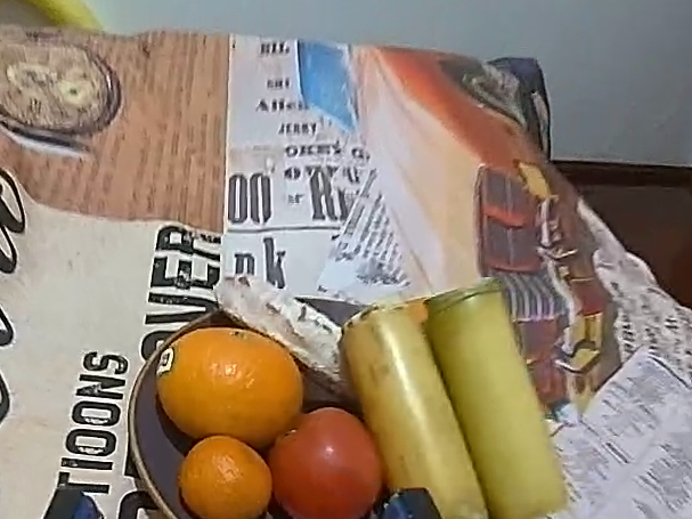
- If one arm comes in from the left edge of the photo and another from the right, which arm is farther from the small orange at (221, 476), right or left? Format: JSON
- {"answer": "right"}
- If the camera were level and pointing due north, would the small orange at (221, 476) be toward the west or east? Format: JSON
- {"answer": "west"}
